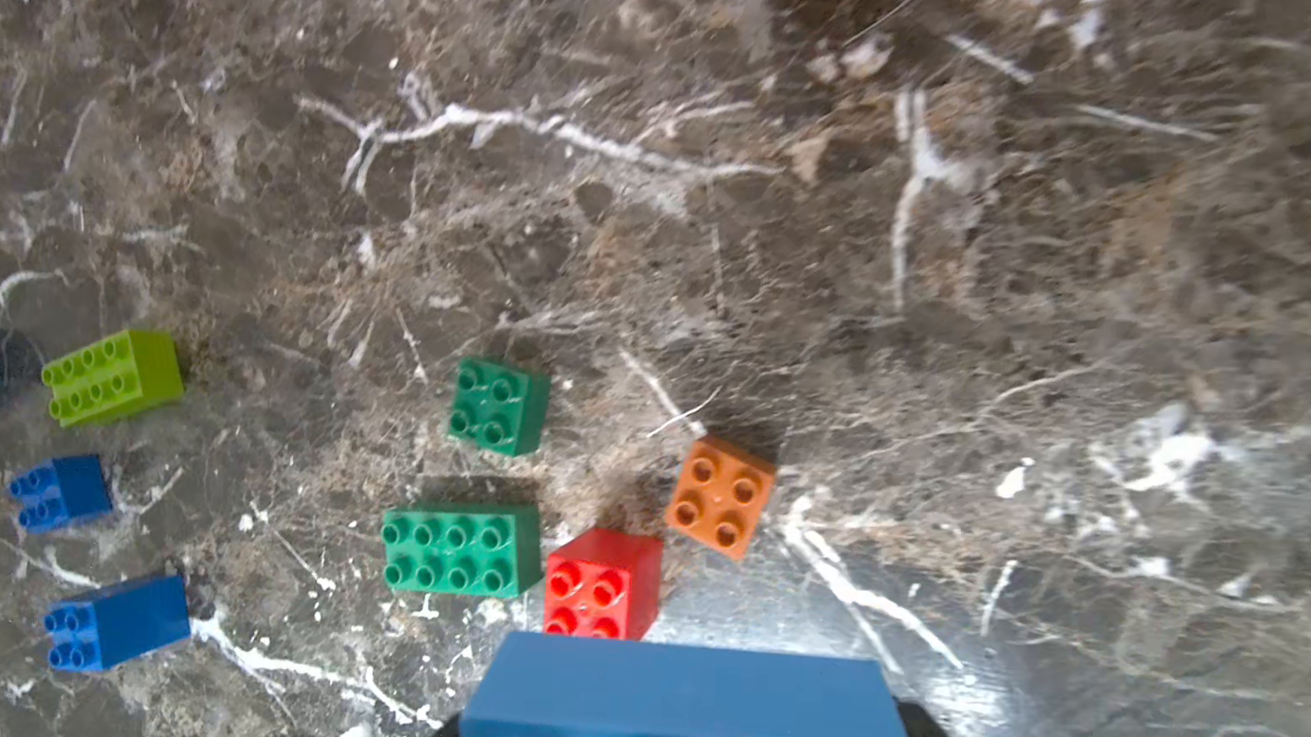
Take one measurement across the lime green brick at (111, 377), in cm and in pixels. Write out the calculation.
Physical size ≈ 6.7 cm
Endpoints: (51, 394), (177, 360)
Size in the image = √((177 − 51)² + (394 − 360)²) = 131 px
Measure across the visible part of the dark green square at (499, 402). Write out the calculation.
Physical size ≈ 3.3 cm
Endpoints: (488, 450), (508, 365)
Size in the image = √((508 − 488)² + (450 − 365)²) = 87 px
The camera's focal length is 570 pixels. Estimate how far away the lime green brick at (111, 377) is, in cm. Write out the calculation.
Distance = focal length × physical size / size in the image = 570 × 6.7 / 131 = 29.2 cm
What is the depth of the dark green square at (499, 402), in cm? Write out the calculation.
Distance = focal length × physical size / size in the image = 570 × 3.3 / 87 = 21.6 cm
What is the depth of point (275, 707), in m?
0.295
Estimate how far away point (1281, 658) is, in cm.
18.0
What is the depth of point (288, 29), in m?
0.267
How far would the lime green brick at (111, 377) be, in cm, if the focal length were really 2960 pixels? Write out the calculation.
Distance = focal length × physical size / size in the image = 2960 × 6.7 / 131 = 151.4 cm
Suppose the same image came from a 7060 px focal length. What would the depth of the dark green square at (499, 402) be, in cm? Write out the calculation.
Distance = focal length × physical size / size in the image = 7060 × 3.3 / 87 = 267.8 cm
